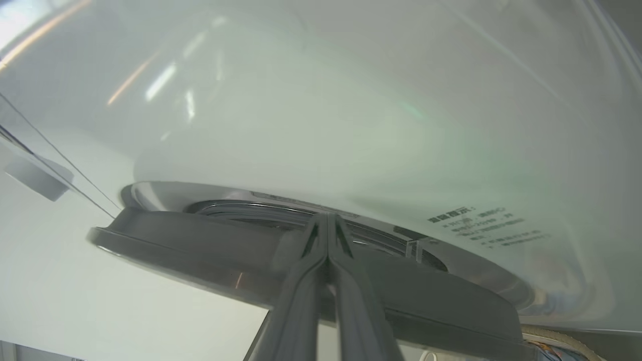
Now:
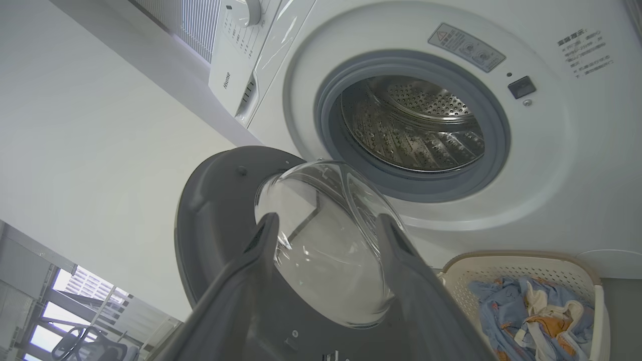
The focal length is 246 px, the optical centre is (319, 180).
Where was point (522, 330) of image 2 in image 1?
out of view
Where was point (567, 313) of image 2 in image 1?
out of view
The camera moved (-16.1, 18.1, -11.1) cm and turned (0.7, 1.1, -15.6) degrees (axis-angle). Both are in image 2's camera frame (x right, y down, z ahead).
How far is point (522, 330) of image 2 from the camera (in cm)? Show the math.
Same point in image 1: out of view, so can't triangulate
Depth ≈ 40.4 cm
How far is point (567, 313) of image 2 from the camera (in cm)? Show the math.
Same point in image 1: out of view, so can't triangulate
Depth ≈ 39.1 cm
